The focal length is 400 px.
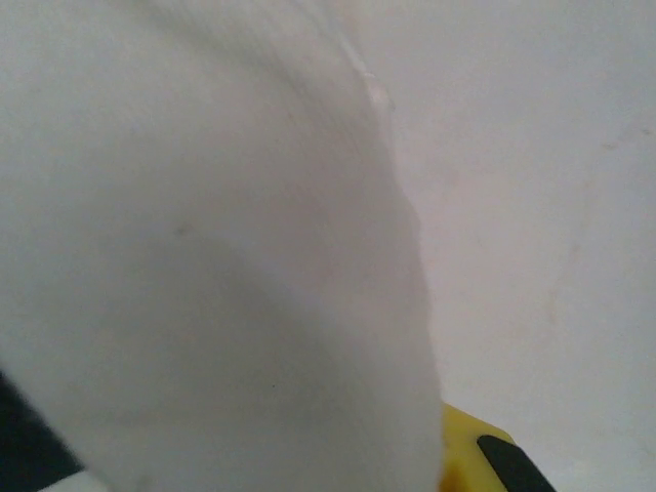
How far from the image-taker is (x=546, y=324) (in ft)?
1.031

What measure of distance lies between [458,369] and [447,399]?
2.3 centimetres

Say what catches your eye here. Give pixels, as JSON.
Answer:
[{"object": "inside-out t-shirt", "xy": [205, 257]}]

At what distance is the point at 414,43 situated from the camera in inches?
13.38

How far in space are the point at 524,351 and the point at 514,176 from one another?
0.140 metres

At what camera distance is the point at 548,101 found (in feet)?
1.131

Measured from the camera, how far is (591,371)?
1.024ft

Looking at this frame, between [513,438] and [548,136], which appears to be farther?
[548,136]

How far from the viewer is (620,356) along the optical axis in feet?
1.038

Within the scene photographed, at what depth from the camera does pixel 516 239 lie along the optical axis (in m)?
0.323

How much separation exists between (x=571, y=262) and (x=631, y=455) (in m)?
0.152

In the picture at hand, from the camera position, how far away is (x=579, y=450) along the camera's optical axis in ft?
0.992

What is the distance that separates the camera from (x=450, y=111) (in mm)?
334

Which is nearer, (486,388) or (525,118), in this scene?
(486,388)

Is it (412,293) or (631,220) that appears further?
(631,220)

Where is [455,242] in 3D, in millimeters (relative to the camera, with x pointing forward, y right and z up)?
(317, 100, 2)

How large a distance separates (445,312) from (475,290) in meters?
0.030

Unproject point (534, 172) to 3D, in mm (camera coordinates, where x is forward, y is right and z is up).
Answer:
(333, 171, 60)
